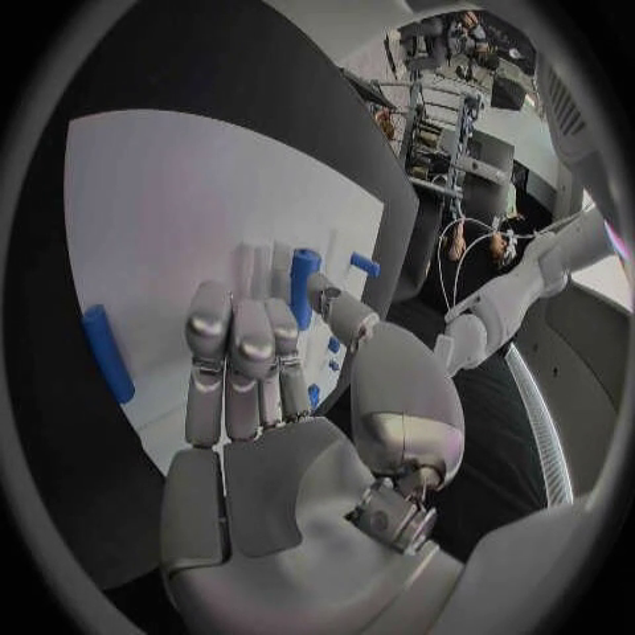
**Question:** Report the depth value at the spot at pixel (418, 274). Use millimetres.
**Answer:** It's roughly 1231 mm from the lens.

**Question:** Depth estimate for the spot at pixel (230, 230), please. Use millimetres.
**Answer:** 113 mm from the camera.

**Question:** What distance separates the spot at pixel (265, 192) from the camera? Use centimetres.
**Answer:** I'd estimate 12.2 cm.

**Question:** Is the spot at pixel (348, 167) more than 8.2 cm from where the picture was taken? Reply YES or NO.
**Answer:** YES

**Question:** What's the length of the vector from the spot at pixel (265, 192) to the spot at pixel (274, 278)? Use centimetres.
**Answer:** Roughly 6.3 cm.

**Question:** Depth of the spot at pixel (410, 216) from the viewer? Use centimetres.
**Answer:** 50.3 cm.

